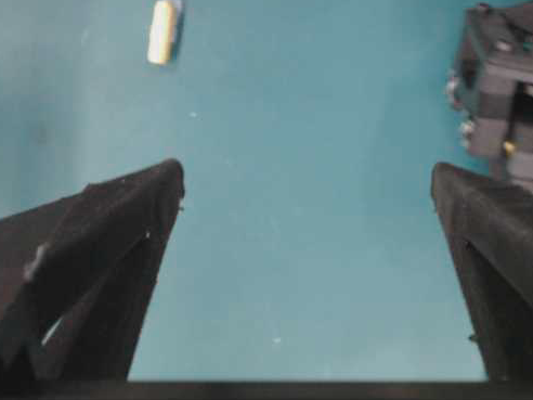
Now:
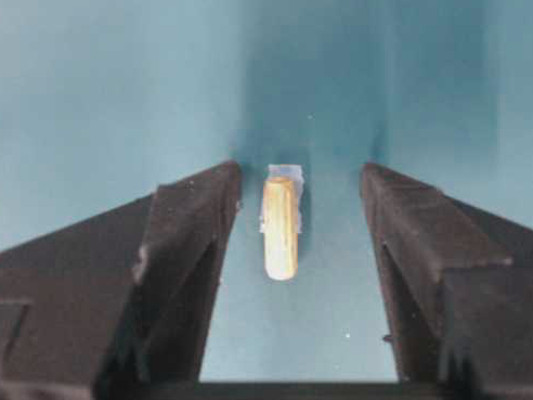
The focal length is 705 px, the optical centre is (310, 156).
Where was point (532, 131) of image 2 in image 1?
[325, 3]
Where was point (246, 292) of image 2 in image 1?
[134, 78]
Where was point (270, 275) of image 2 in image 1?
[150, 61]
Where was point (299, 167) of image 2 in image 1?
[181, 0]
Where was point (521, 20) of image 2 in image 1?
out of view
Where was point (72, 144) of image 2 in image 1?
out of view
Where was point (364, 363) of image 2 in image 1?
[202, 140]
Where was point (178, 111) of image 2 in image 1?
out of view
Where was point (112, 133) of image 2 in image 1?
out of view
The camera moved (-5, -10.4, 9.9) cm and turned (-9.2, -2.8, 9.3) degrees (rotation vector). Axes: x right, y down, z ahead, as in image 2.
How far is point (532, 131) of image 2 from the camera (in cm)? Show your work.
Same point in image 1: (325, 3)
Lens distortion: small
With the camera's turn undone = (325, 3) rotated by (9.2, 2.8, -9.3) degrees = (325, -124)
Disparity in y = -124 − 131 = -255 px
Pixels from centre = -124 − 156 = -280 px
Depth = (focal length × move down − pixels from centre × move ahead) / disparity = (705 × (-10.4) − (-280) × 9.9) / (-255) = (-7332 − (-2772)) / (-255) = -4560 / (-255) = 17.9 cm
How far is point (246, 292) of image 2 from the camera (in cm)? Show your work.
Same point in image 1: (134, 78)
Lens distortion: small
With the camera's turn undone = (134, 78) rotated by (9.2, 2.8, -9.3) degrees = (146, -10)
Disparity in y = -10 − 292 = -302 px
Pixels from centre = -10 − 156 = -166 px
Depth = (focal length × move down − pixels from centre × move ahead) / disparity = (705 × (-10.4) − (-166) × 9.9) / (-302) = (-7332 − (-1643.4)) / (-302) = -5688.6 / (-302) = 18.8 cm
